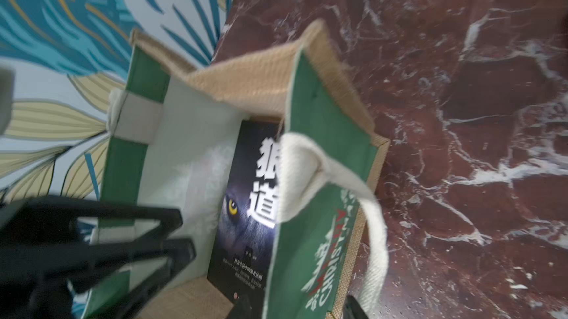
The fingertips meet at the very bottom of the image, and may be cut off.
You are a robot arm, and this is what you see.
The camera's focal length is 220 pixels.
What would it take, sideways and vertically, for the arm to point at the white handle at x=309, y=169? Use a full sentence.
To face the white handle at x=309, y=169 head-on, the hand should translate 0.7 centimeters right and 4.4 centimeters up.
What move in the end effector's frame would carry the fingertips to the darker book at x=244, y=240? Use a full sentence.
The hand-frame displacement from the fingertips to the darker book at x=244, y=240 is 6.3 centimeters left, 9.4 centimeters down and 14.9 centimeters forward.
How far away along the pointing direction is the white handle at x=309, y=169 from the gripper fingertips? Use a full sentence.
Depth-wise, along the approach, the white handle at x=309, y=169 lies in front of the fingers by 3.8 centimeters.
